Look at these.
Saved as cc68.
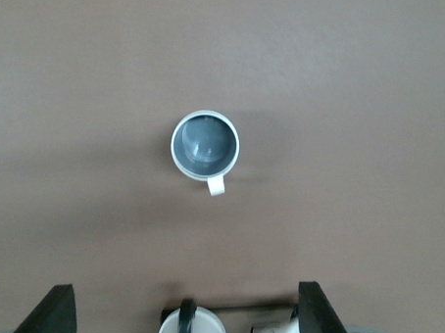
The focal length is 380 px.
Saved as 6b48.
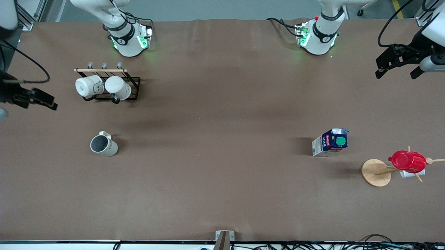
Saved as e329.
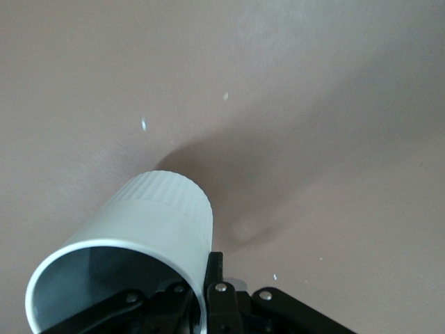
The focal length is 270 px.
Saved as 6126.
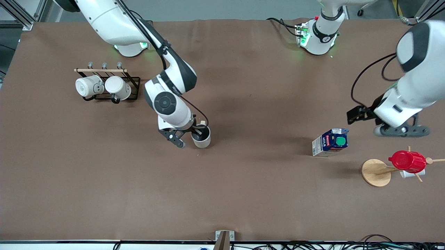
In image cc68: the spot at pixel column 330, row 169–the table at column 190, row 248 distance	0.236 metres.
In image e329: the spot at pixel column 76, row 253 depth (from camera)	0.147 metres.
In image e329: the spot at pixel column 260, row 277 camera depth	0.250 metres.
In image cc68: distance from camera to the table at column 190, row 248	0.574 metres.
